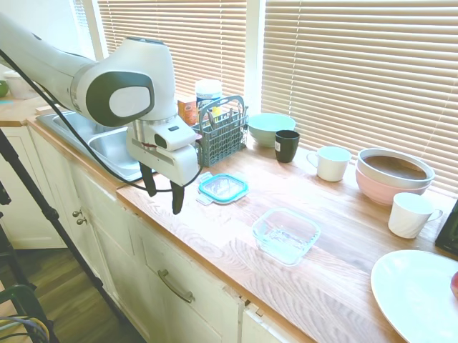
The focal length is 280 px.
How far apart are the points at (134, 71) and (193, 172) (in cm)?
20.5
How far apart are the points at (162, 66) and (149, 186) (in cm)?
29.1
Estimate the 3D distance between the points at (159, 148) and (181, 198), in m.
0.134
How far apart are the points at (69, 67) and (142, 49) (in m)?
0.117
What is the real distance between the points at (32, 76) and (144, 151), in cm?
22.8
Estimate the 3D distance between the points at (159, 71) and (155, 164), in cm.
19.2
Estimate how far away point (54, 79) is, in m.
0.450
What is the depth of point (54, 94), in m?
0.466
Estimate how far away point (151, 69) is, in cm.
45.8
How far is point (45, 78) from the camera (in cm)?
44.5
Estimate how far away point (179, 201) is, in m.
0.613
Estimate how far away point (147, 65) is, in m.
0.452
